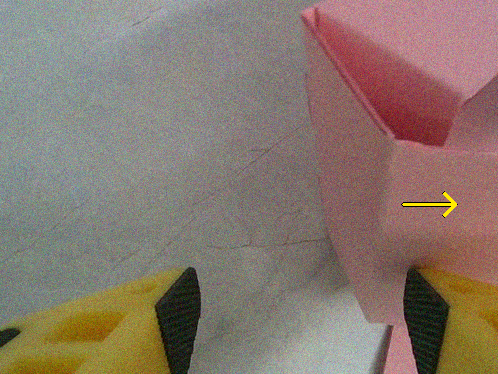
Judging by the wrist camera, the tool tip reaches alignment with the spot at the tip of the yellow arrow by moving up.
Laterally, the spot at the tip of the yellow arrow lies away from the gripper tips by 3 centimeters to the right.
